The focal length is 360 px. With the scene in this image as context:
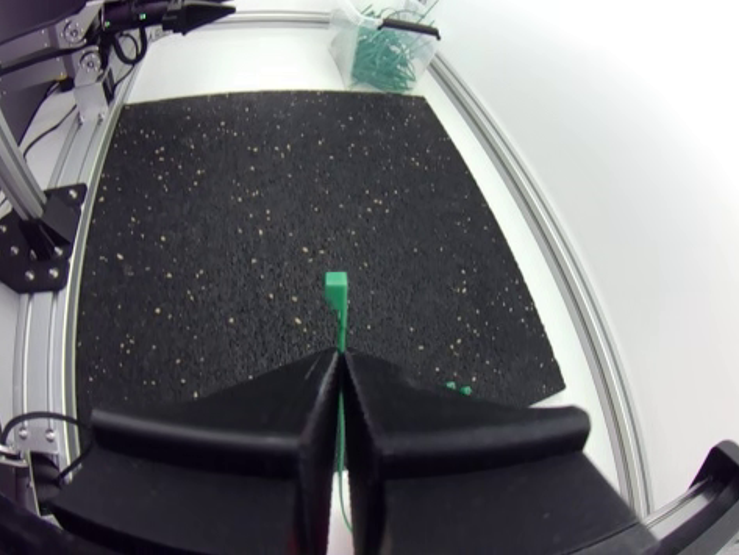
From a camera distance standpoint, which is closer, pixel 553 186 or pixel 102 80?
pixel 102 80

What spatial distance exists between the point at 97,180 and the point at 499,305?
1.937 ft

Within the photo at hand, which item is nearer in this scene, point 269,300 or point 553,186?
point 269,300

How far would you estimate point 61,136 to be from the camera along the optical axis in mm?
411

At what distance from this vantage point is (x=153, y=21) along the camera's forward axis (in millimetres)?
330

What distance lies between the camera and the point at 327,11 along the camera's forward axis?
75.5 centimetres

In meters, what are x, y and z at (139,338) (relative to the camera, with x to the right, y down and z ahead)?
(-0.242, 0.068, 0.317)

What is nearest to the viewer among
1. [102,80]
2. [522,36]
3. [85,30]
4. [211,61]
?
[85,30]

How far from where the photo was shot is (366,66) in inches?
22.96

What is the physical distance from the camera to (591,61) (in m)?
0.404

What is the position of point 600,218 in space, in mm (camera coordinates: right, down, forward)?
(367, -88, 470)

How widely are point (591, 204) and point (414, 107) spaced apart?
376 mm

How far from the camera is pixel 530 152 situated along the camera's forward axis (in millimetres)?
588

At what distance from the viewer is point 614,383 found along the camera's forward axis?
16.63 inches

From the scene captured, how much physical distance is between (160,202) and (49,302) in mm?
197

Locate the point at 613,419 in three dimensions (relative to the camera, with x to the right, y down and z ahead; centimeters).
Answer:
(37.9, 22.2, 42.1)

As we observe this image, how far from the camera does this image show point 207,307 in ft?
1.168

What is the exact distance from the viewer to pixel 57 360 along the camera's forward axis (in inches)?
9.98

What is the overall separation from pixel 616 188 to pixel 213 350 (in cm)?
58.2

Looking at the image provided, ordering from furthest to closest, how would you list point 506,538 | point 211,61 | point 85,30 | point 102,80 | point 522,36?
1. point 211,61
2. point 522,36
3. point 102,80
4. point 85,30
5. point 506,538

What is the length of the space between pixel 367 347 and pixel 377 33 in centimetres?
50.8

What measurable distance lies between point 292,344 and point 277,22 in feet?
2.687

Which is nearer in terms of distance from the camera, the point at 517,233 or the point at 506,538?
the point at 506,538
